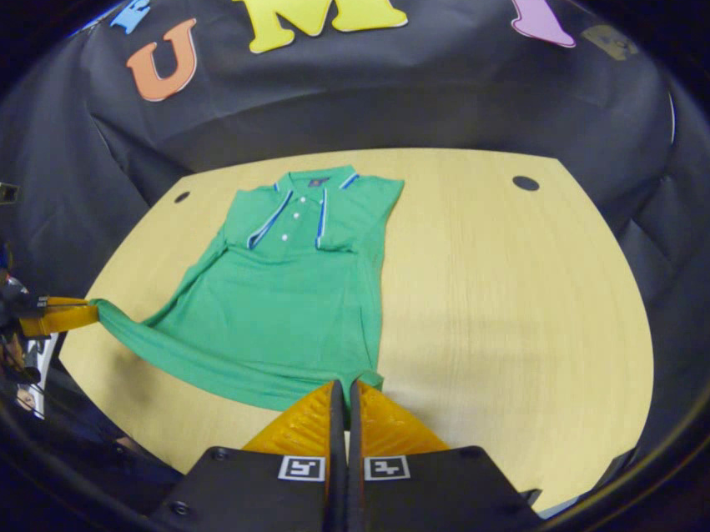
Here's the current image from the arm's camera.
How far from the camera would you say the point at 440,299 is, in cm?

Around 30.0 centimetres.

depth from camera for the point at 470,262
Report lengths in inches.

Close to 12.8 inches.

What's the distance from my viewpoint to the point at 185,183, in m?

0.705 metres or so.

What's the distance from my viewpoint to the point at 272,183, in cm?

The camera is 55.6 centimetres from the point at 272,183.

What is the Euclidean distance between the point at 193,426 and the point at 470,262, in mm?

Approximately 435 millimetres.

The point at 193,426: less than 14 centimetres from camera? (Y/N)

N

